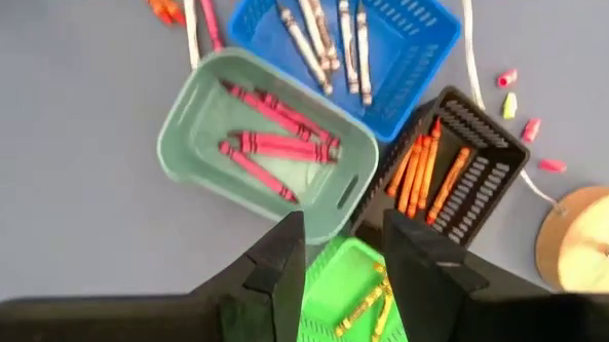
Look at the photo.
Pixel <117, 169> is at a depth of 29.2 cm.
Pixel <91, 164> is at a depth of 28.8 cm.
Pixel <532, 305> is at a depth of 4.3 cm.
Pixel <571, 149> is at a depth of 37.2 cm.
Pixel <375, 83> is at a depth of 31.4 cm.
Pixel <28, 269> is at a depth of 29.4 cm.
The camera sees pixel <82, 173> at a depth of 28.8 cm.
